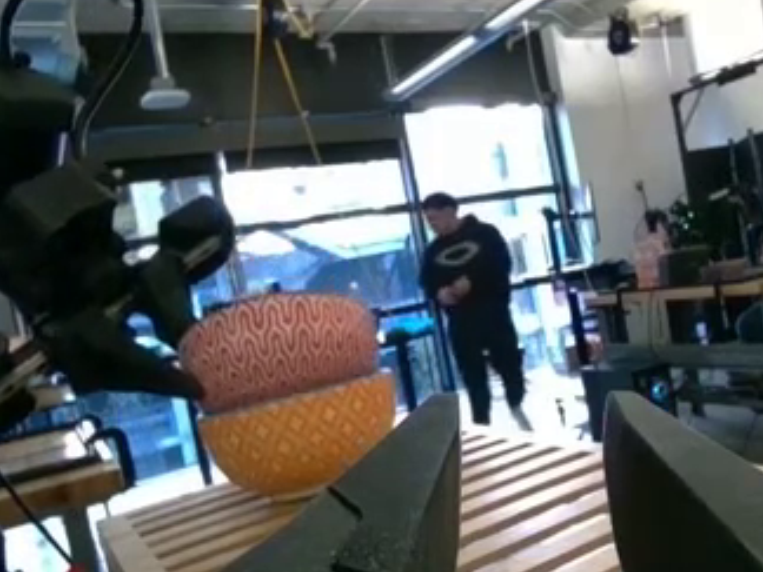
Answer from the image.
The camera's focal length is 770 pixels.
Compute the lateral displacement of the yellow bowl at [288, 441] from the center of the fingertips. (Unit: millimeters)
left: 117 millimeters

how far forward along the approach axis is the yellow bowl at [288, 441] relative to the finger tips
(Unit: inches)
about 10.9 inches

